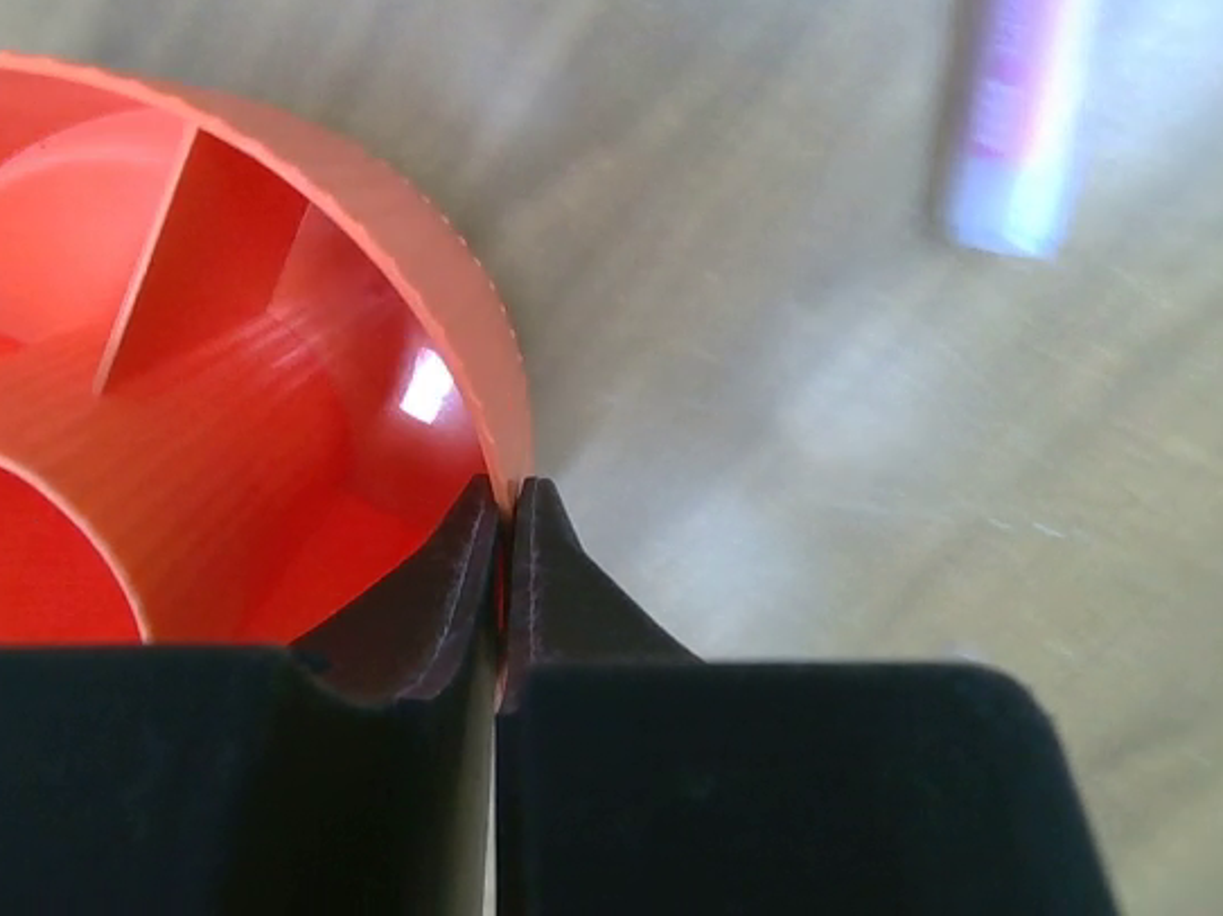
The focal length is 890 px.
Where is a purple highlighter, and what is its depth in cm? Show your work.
Pixel: (1007, 199)
Edge pixels: (985, 26), (1086, 47)
Apparent size = sqrt((1086 - 985)**2 + (47 - 26)**2) = 103 px
Actual size ~ 1.9 cm
Distance from the camera = focal length * actual size / apparent size = 890 * 1.9 / 103 = 16.4 cm
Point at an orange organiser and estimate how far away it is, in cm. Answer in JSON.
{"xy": [170, 368], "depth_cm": 15.9}
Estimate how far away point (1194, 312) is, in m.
0.200
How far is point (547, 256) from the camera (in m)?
0.208
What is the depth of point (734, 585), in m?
0.231
